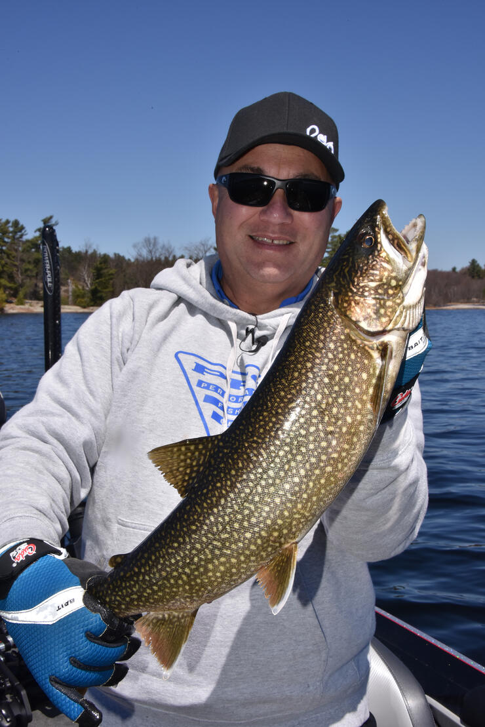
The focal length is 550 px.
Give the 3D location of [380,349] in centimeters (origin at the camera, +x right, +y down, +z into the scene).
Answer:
(54, -5, 216)

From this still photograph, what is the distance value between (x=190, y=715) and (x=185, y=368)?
1579 millimetres

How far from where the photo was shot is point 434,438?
12.1 meters

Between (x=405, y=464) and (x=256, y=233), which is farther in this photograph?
(x=256, y=233)

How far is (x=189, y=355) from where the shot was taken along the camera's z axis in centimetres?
288

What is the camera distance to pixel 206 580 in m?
2.02

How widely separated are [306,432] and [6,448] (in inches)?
56.1

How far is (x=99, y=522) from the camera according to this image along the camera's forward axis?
2723 millimetres

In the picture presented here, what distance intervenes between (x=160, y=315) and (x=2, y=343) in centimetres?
3710

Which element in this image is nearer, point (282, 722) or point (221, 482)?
point (221, 482)

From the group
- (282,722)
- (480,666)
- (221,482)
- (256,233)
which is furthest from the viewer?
(480,666)

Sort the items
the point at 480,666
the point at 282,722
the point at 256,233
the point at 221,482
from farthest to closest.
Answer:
the point at 480,666 → the point at 256,233 → the point at 282,722 → the point at 221,482

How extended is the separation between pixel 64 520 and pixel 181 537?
82 cm

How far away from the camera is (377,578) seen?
6.80 metres

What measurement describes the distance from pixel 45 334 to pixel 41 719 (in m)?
5.00

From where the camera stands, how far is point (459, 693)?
11.3ft

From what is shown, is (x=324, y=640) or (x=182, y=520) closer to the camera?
(x=182, y=520)

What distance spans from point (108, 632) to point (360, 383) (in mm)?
1352

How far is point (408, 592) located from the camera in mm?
6453

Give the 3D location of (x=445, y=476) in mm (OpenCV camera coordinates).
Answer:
(3534, 1964, 9664)

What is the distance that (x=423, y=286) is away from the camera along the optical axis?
2234mm

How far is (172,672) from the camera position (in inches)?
97.3

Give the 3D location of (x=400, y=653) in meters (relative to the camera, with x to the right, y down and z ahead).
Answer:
(1.09, 2.00, 3.82)
